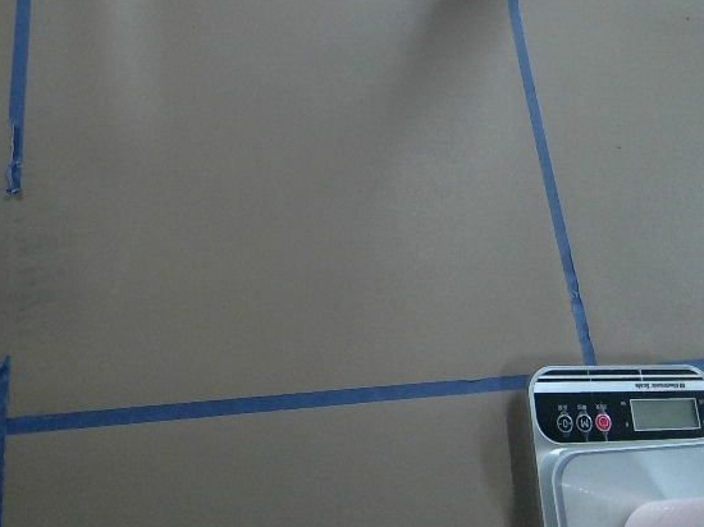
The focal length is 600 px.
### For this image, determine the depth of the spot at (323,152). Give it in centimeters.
It's 44.5 cm away.

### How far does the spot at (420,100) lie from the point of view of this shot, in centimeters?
Around 47.8 cm.

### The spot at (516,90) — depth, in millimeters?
The camera is 502 mm from the spot at (516,90).

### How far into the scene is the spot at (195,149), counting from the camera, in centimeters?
Its depth is about 42.2 cm.

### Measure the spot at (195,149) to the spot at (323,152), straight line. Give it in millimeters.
Looks like 94 mm.

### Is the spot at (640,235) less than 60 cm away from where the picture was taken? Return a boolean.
True

